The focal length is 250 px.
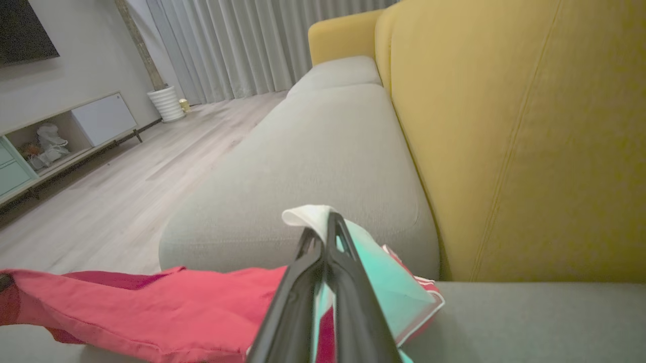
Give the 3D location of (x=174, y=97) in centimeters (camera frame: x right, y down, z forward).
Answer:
(-180.7, -126.5, 297.3)

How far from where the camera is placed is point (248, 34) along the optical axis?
3084 mm

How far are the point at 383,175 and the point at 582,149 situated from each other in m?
0.32

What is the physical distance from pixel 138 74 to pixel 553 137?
376.2cm

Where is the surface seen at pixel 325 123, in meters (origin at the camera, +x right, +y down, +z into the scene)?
(0.006, -0.253, 0.800)

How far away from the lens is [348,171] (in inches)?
21.13

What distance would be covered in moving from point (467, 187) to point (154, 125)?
3621mm

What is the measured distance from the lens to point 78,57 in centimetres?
219.1

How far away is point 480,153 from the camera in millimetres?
299

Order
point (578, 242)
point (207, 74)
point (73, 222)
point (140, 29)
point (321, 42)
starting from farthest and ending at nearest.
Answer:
point (207, 74)
point (140, 29)
point (321, 42)
point (73, 222)
point (578, 242)

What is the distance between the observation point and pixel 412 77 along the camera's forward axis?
2.162ft

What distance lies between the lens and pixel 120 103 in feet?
7.32

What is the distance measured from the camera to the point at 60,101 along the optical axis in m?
2.06

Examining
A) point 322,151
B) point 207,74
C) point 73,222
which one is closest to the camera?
point 322,151

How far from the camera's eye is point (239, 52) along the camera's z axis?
3216 mm

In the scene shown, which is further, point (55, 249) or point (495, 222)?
point (55, 249)

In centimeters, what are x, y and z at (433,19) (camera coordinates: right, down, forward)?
(21.9, -36.4, 48.3)

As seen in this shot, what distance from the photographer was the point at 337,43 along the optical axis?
2276 millimetres

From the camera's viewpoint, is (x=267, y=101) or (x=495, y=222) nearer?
(x=495, y=222)

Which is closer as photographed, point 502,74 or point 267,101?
point 502,74

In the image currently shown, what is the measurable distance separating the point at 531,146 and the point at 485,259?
177 mm

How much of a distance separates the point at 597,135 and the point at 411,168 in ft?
1.13

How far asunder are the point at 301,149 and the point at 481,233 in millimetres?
449
